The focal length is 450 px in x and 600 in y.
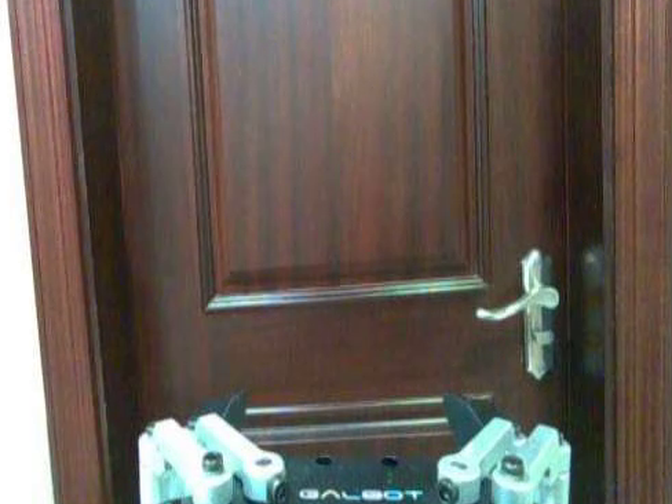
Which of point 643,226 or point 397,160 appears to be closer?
point 643,226

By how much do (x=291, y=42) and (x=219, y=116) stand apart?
137 millimetres

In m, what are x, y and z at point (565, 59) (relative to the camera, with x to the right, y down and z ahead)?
(0.331, -0.208, 0.653)

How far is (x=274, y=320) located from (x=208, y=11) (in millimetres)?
365

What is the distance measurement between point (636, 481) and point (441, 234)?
0.345 m

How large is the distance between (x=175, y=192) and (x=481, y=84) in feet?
1.564

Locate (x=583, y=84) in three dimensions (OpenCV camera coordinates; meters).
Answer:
(0.336, -0.170, 0.615)

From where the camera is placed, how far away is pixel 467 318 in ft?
2.244

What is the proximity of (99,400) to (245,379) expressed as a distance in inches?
8.05

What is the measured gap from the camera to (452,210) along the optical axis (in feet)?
2.236

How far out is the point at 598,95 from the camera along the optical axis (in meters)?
0.582

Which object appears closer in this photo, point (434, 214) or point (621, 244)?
point (621, 244)

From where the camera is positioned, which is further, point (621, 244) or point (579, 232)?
point (579, 232)

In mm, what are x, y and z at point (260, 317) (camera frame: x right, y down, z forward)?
(-115, 75, 691)

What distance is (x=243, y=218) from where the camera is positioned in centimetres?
68.9

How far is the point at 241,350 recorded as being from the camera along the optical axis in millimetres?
693

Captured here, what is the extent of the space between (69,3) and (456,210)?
1.895ft

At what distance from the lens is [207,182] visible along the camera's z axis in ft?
2.249

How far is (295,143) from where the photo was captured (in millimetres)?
682

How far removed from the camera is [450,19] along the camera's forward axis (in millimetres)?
667

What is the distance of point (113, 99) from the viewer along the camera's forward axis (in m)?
0.662
